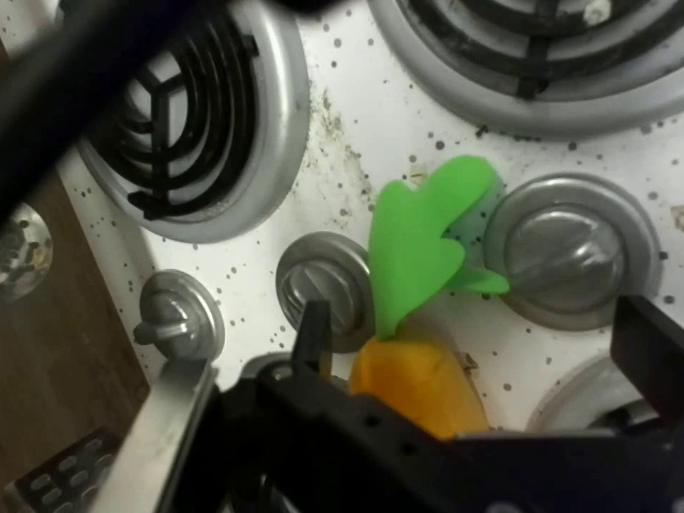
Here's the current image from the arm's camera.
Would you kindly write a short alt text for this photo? A robot gripper reaches over a speckled white stovetop toward an orange and green toy among the burners and knobs.
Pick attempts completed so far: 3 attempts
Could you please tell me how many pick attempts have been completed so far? So far, 3 attempts have been completed.
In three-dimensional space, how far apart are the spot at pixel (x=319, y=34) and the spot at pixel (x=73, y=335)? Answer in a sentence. The spot at pixel (x=73, y=335) lies at a distance from the spot at pixel (x=319, y=34) of about 0.204 meters.
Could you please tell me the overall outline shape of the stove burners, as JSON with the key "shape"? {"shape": "round"}
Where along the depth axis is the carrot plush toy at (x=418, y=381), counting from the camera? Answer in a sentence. In camera coordinates, the carrot plush toy at (x=418, y=381) has a depth of 0.172 meters.
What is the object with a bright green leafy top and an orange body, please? A toy carrot
